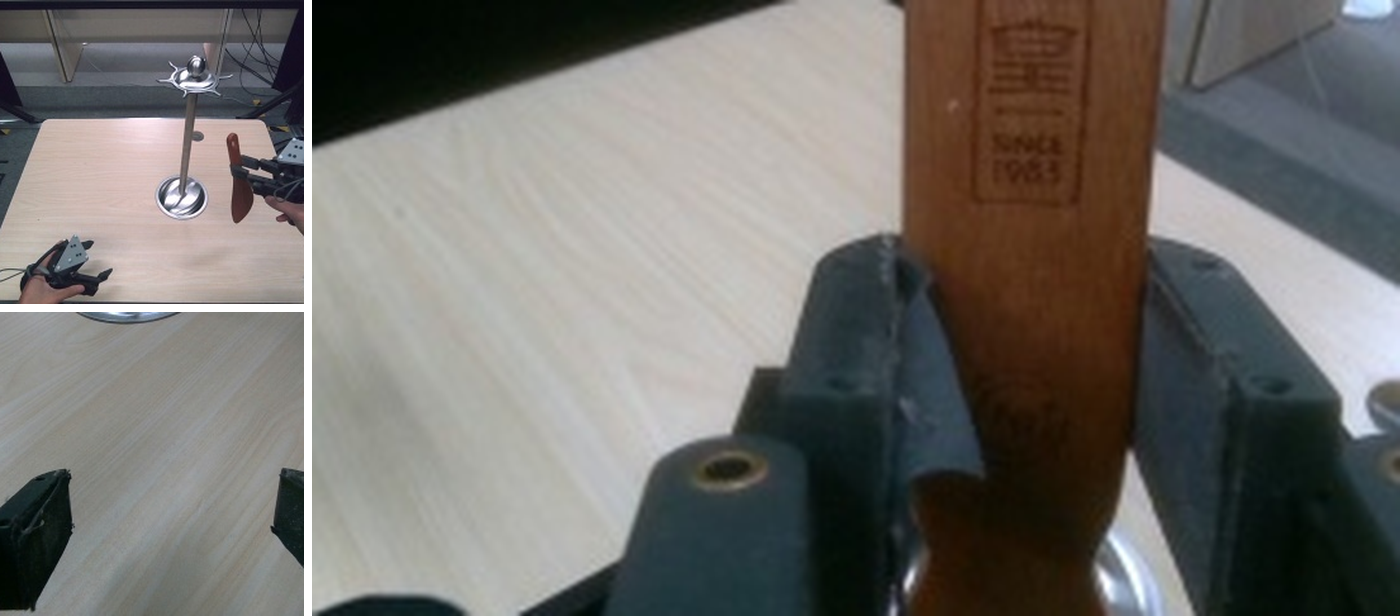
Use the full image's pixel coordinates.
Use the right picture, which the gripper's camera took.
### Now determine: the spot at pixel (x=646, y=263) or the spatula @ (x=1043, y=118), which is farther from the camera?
The spot at pixel (x=646, y=263).

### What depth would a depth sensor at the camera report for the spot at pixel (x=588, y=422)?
Approximately 45.0 cm.

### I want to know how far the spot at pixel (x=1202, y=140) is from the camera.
Approximately 174.4 cm.

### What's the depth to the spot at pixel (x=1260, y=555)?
Approximately 7.6 cm.

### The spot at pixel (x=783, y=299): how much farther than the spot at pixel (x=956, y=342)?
Approximately 40.9 cm.

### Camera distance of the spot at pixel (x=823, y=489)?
Approximately 7.7 cm.

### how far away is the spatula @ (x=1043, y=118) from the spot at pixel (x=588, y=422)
Approximately 39.0 cm.

